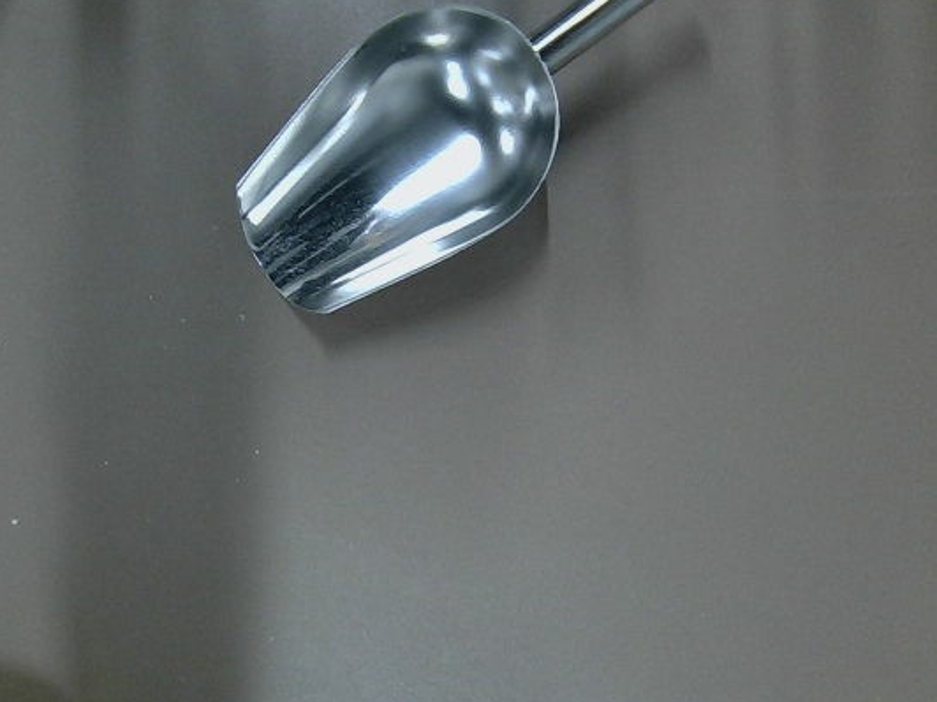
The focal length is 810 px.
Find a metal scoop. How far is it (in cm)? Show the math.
Location: (407, 155)
Edges: (374, 32), (534, 192)
Size in pixels = √((534 − 374)² + (192 − 32)²) = 226 px
Physical size ≈ 9.4 cm
Depth = focal length × physical size ÷ size in pixels = 810 × 9.4 ÷ 226 = 33.7 cm
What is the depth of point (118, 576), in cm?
38.0
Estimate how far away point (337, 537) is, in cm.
37.7
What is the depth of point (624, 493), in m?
0.373
